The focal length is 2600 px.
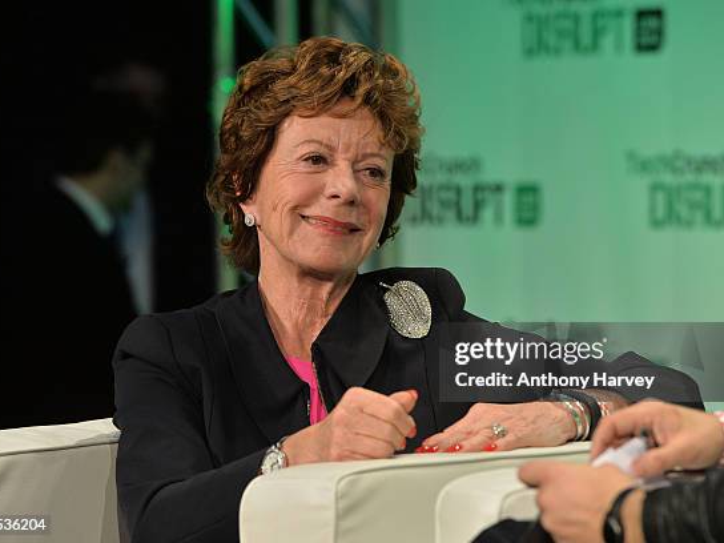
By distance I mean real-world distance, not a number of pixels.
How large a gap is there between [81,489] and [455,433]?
2.08 ft

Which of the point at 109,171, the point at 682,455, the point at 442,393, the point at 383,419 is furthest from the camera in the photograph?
the point at 109,171

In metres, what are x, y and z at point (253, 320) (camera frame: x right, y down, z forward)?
(-0.19, 0.08, 4.45)

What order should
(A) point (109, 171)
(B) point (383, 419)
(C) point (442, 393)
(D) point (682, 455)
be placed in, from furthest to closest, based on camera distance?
(A) point (109, 171), (C) point (442, 393), (B) point (383, 419), (D) point (682, 455)

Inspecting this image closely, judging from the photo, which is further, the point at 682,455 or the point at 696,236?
the point at 696,236

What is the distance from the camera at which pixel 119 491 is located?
388 centimetres

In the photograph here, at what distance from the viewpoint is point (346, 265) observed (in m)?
4.53

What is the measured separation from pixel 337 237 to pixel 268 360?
0.29 meters

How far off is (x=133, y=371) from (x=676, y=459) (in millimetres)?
1539

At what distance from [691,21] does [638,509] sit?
791 centimetres

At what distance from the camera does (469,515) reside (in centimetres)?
300

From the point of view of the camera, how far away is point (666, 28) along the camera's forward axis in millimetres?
10365

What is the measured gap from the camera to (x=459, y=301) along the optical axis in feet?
15.3

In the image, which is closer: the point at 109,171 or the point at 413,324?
the point at 413,324

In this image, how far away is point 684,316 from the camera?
10.2 meters

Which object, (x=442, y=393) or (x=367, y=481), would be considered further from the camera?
(x=442, y=393)

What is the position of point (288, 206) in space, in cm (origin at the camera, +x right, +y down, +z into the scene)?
(-13, -11, 452)

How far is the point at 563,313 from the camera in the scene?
10.6 metres

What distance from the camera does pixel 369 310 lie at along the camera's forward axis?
15.0 feet

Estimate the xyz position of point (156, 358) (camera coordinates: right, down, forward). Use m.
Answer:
(-0.33, 0.14, 4.17)

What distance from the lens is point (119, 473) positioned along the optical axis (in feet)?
12.7

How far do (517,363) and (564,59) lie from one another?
6.21 meters

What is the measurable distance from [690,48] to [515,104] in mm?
820
